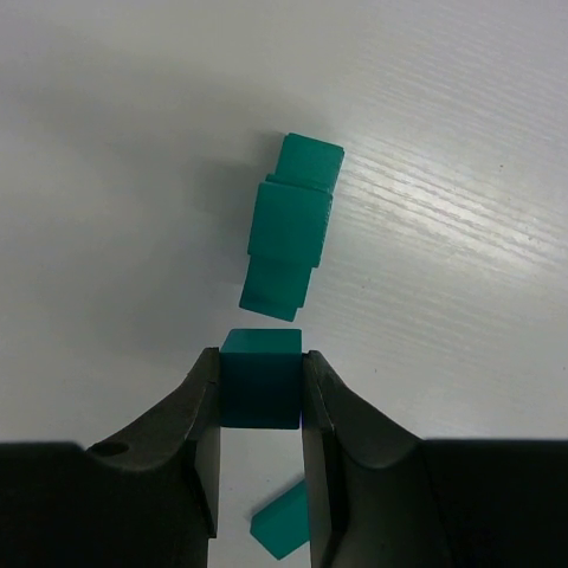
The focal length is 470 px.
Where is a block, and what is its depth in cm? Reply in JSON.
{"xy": [281, 523], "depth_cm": 25.9}
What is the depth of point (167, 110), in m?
0.221
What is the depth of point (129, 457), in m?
0.068
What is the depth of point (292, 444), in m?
0.259
